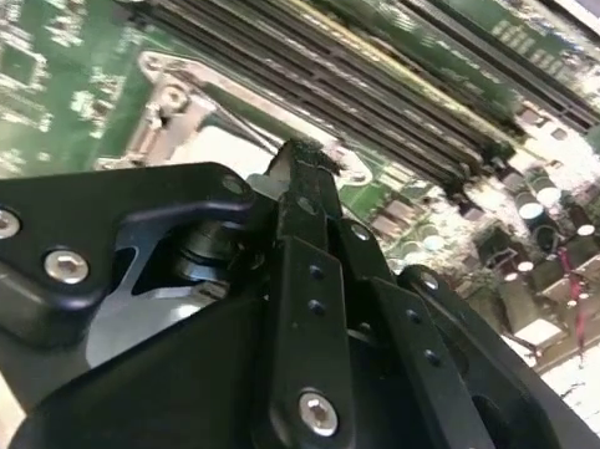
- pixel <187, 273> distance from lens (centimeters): 11
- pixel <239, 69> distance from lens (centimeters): 18
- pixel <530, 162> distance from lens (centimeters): 20
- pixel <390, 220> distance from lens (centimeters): 22
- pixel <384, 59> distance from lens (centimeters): 17
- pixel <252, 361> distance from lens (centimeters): 7
